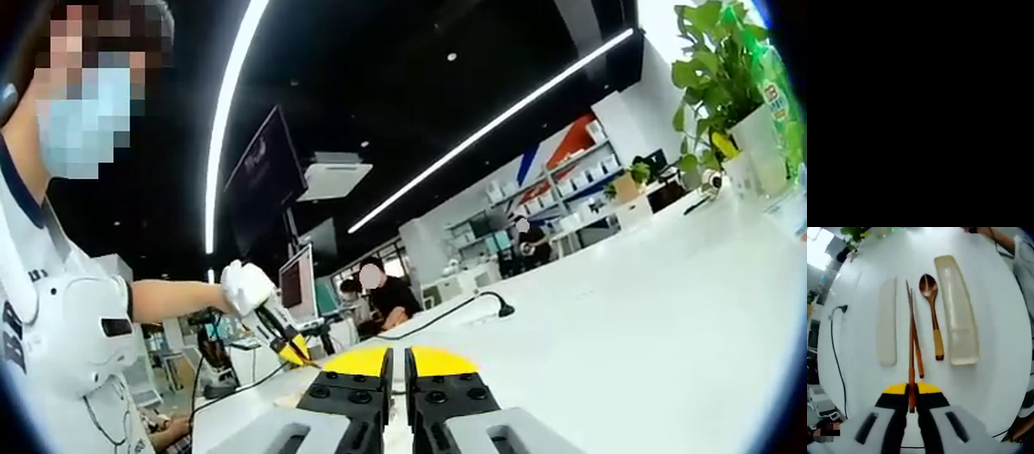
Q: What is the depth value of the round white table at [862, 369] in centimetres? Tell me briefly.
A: The camera is 24.4 cm from the round white table at [862, 369].
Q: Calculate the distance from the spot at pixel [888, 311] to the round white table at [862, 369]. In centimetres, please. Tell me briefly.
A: 18.1 cm
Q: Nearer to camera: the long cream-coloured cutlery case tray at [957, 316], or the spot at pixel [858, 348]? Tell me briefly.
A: The long cream-coloured cutlery case tray at [957, 316] is in front.
